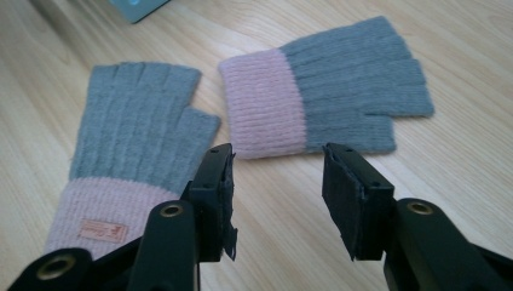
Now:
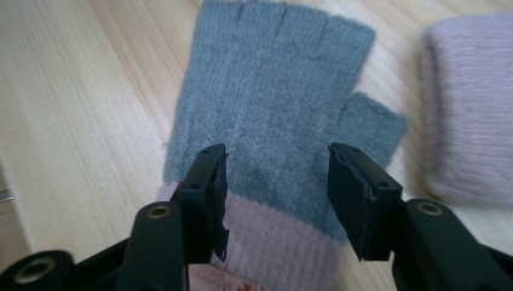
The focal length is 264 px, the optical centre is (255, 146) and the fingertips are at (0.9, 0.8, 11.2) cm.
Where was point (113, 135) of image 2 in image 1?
[35, 161]
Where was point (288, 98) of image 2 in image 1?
[144, 117]
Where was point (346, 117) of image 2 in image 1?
[180, 121]
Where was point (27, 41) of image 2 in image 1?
out of view
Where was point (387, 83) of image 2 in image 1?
[209, 98]
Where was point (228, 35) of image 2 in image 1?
[108, 86]
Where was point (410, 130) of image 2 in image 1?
[223, 122]
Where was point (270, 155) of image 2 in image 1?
[134, 151]
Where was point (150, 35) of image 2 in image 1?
[60, 94]
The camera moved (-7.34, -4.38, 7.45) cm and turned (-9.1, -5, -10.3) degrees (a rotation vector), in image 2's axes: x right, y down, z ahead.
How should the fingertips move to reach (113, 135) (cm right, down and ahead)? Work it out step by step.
Match in image 1: (35, 161)
Lens distortion: small
Without the rotation = (35, 161) rotated by (9.1, 5, 10.3) degrees = (73, 84)
Disparity in y = 84 - 135 = -51 px
Pixels from centre = 84 - 146 = -62 px
Depth = (focal length * move down - pixels from centre * move ahead) / disparity = (264 * (-4.38) - (-62) * 7.45) / (-51) = (-1156.32 - (-461.9)) / (-51) = -694.42 / (-51) = 13.6 cm
Right of the camera = (x - centre x) * depth / focal length = (113 - 255) * 13.6 / 264 = -7.3 cm
Down from the camera = (y - centre y) * depth / focal length = (135 - 146) * 13.6 / 264 = -0.6 cm
Offset = (right, down, depth) - fingertips = (-7.3, -0.6, 13.6) - (0.9, 0.8, 11.2) = (-8.2, -1.4, 2.4) cm
Between the fingers? no
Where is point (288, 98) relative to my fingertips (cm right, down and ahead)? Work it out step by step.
Match in image 1: (144, 117)
Lens distortion: small
Without the rotation = (144, 117) rotated by (9.1, 5, 10.3) degrees = (177, 58)
Disparity in x = 177 - 288 = -111 px
Pixels from centre = 177 - 255 = -78 px
Depth = (focal length * move right - pixels from centre * move ahead) / disparity = (264 * (-7.34) - (-78) * 7.45) / (-111) = (-1937.76 - (-581.1)) / (-111) = -1356.66 / (-111) = 12.2 cm
Right of the camera = (x - centre x) * depth / focal length = (288 - 255) * 12.2 / 264 = 1.5 cm
Down from the camera = (y - centre y) * depth / focal length = (98 - 146) * 12.2 / 264 = -2.2 cm
Offset = (right, down, depth) - fingertips = (1.5, -2.2, 12.2) - (0.9, 0.8, 11.2) = (0.6, -3.0, 1.0) cm
Between the fingers? no
